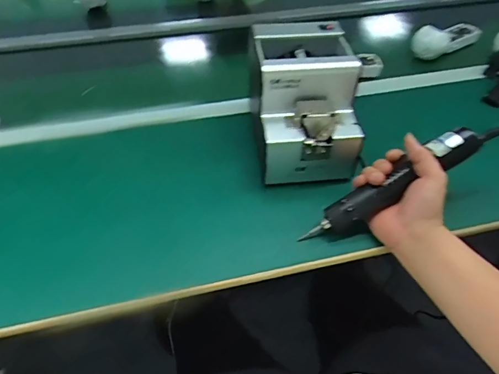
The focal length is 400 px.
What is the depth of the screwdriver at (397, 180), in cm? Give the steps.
Opposite edges: (298, 241), (474, 132)
Real size across the view: about 24.5 cm
Size in the image = sqrt((474 - 298)^2 + (241 - 132)^2) = 207 px
Depth = focal length * real size / size in the image = 400 * 24.5 / 207 = 47.3 cm
